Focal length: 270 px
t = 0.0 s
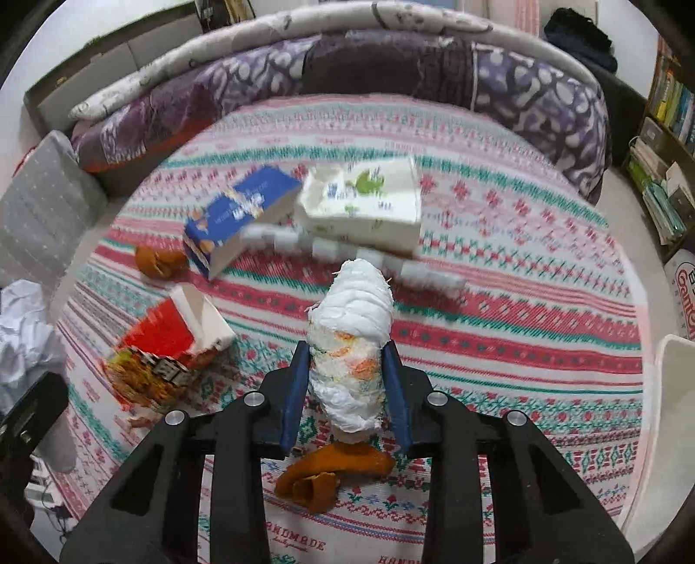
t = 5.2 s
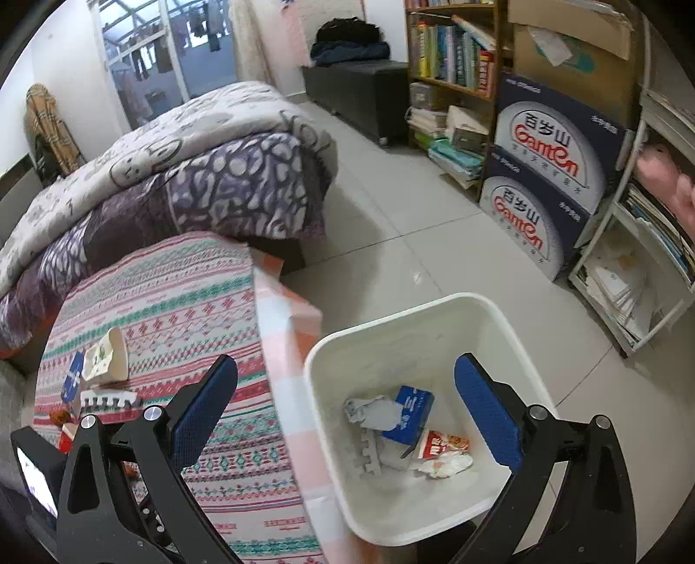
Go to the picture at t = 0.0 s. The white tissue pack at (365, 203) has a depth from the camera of 16.5 cm.
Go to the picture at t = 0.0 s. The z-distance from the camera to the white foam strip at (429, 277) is 15.0 cm.
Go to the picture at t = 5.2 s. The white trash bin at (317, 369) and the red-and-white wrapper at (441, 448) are 27.2 cm apart.
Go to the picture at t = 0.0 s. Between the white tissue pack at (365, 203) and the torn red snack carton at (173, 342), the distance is 14.4 cm.
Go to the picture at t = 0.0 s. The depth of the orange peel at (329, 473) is 9.8 cm.
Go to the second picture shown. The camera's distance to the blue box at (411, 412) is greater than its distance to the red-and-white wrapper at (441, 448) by 5.8 cm.
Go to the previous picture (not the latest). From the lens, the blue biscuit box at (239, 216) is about 18.9 cm away.
